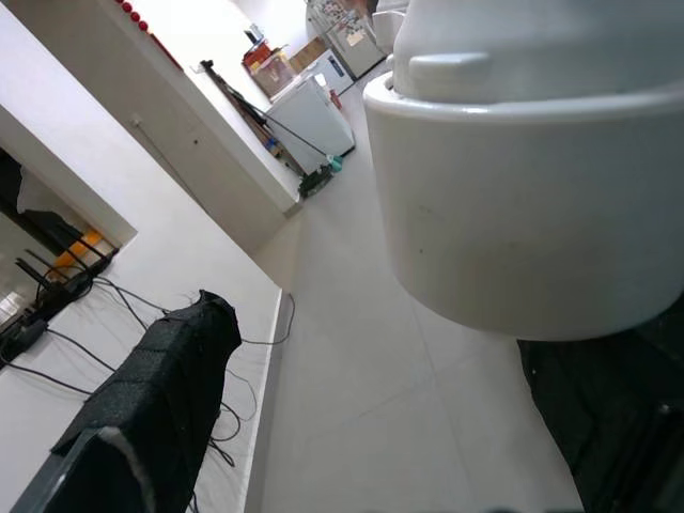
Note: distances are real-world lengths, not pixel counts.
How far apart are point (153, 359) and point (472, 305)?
0.056m

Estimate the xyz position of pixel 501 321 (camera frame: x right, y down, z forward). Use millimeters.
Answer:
(28, 11, 77)

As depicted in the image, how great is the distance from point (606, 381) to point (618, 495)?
18 mm

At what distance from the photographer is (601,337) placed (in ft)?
0.232

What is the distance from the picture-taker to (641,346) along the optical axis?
66 mm

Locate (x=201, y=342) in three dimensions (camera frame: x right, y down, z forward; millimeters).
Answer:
(-28, 16, 84)

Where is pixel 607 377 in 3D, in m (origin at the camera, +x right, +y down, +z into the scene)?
(0.041, 0.019, 0.068)

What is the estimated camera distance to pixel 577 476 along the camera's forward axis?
2.94 inches

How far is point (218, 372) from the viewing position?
0.093 m

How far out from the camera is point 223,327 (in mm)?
96

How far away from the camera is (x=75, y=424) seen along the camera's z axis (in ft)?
0.202

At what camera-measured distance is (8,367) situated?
0.929m

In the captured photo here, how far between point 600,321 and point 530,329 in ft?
0.036

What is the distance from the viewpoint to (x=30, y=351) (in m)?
0.960

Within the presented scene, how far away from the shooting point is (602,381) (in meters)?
0.068

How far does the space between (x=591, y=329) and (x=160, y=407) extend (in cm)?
7.2
